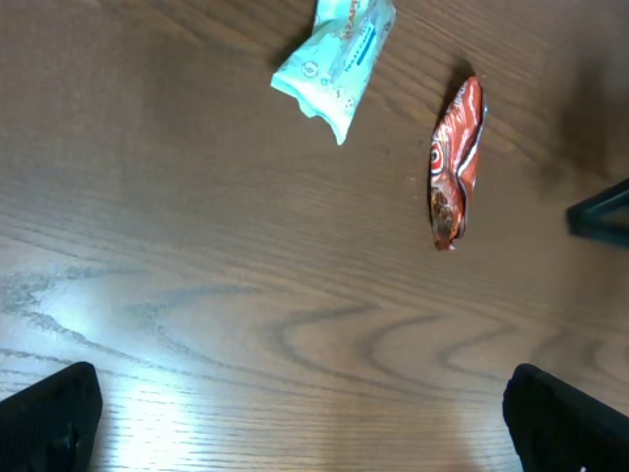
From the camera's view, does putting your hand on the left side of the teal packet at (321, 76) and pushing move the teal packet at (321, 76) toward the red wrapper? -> yes
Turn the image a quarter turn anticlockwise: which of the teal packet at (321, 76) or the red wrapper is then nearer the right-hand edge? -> the red wrapper
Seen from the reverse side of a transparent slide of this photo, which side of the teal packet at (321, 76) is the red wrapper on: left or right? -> left
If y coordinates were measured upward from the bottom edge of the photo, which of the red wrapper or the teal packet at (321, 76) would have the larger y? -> the teal packet
